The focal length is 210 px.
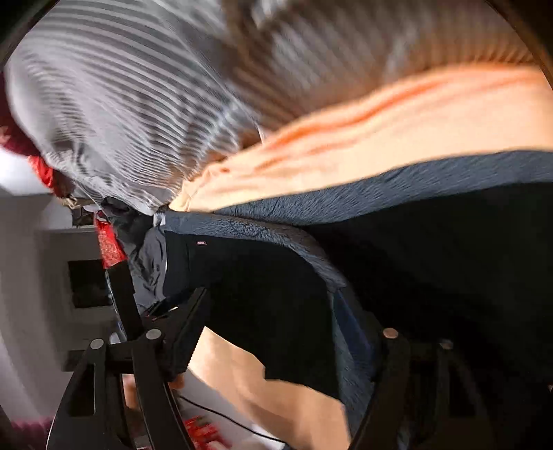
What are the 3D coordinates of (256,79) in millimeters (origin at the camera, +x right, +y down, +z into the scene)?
(-12, -125, 137)

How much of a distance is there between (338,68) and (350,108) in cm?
4.7

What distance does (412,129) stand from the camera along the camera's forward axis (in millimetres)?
134

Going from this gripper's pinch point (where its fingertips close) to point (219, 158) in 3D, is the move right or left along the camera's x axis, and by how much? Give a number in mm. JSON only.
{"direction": "left", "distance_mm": 70}

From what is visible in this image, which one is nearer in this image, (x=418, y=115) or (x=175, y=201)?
(x=418, y=115)

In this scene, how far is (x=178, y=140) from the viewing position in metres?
0.230

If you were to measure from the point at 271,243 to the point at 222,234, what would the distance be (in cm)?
9.4

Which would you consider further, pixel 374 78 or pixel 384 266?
pixel 384 266

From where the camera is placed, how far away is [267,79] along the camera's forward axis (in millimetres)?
136

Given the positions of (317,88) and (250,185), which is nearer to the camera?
(317,88)

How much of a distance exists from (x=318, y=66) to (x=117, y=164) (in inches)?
15.09

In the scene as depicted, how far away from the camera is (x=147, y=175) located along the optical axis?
338 mm

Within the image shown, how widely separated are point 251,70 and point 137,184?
1.233 ft

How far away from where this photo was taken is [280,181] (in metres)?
0.251

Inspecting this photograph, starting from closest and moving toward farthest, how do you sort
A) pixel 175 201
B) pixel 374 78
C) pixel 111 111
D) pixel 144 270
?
pixel 374 78, pixel 111 111, pixel 175 201, pixel 144 270

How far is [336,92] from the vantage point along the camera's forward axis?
0.137m

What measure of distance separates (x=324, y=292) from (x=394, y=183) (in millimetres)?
117

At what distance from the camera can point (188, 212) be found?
0.410 metres

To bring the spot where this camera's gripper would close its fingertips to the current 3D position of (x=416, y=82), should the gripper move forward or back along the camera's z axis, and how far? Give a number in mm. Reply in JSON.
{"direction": "back", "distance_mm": 32}

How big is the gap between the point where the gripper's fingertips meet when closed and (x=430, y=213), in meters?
0.131

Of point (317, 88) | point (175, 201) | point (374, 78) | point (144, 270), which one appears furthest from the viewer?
point (144, 270)

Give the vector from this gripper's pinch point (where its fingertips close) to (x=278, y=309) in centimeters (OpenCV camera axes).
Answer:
(0.6, 4.2, 9.3)

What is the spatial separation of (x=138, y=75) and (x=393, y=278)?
29.3 cm

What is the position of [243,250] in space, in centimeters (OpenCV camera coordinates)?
(-3.7, 1.7, 27.0)

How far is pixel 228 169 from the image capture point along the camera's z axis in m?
0.288

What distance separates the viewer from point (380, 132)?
6.18 inches

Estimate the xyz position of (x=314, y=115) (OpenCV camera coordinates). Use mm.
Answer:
(39, -112, 172)
